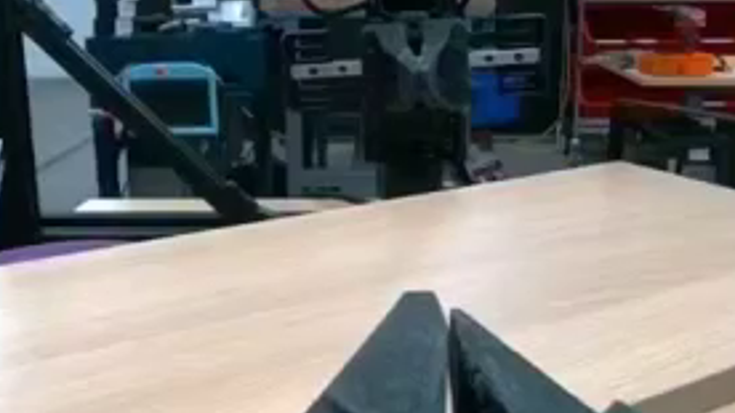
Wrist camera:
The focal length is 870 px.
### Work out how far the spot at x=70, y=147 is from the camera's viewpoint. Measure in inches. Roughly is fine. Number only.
169

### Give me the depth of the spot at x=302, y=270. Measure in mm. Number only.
319

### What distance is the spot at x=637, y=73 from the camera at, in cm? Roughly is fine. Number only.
312

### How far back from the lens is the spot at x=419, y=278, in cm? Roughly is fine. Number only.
31

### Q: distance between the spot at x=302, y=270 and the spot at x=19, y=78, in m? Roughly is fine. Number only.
0.53

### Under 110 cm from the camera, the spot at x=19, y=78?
Yes.

